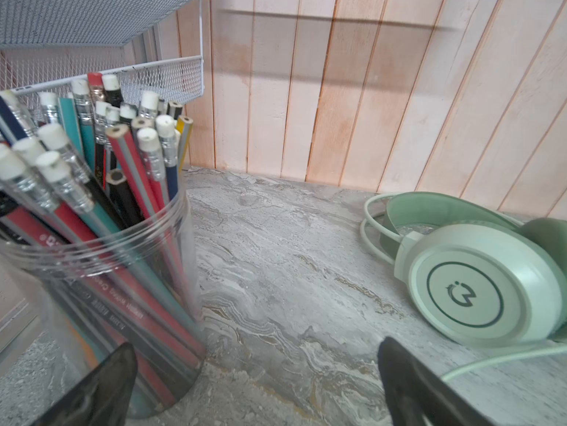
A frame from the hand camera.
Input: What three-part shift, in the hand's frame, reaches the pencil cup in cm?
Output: Relative to the jaws and in their own frame, the pencil cup is 6.6 centimeters left, 0.7 centimeters up and 2.6 centimeters forward.
